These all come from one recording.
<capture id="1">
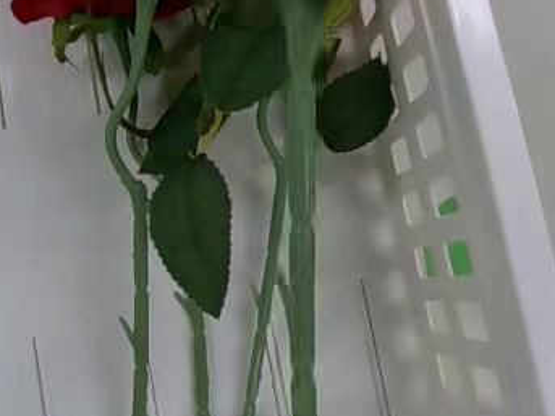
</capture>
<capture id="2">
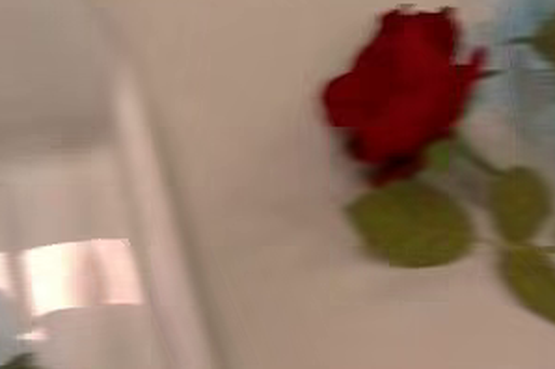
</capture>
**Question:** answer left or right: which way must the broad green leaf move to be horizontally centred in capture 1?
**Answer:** right

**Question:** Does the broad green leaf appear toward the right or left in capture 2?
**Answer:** right

